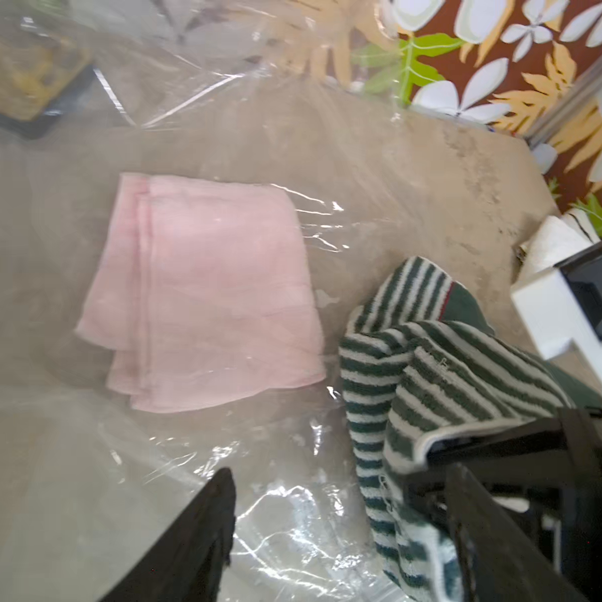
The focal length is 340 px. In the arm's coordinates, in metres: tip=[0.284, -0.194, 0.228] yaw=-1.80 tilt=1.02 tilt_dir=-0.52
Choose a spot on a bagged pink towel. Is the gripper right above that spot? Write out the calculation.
Bagged pink towel: pixel (206, 291)
Going straight down, the gripper lands at: (233, 487)
Error right in the picture ≈ -0.047 m
Error up in the picture ≈ 0.144 m
Picture right, in the arm's axes = (cos(yaw), sin(yaw)) = (cos(-1.80), sin(-1.80)) = (-0.227, -0.974)
Picture up, in the arm's axes = (-sin(yaw), cos(yaw)) = (0.974, -0.227)
Move = error right · picture right + error up · picture up = -0.047 · (-0.227, -0.974) + 0.144 · (0.974, -0.227) = (0.151, 0.013) m
Target = tip + move = (0.284, -0.194) + (0.151, 0.013) = (0.435, -0.181) m
Distance to move = √(0.151² + 0.013²) = 0.152 m
Lined up (within 0.02 m)? 0.152 ≥ 0.02, so no
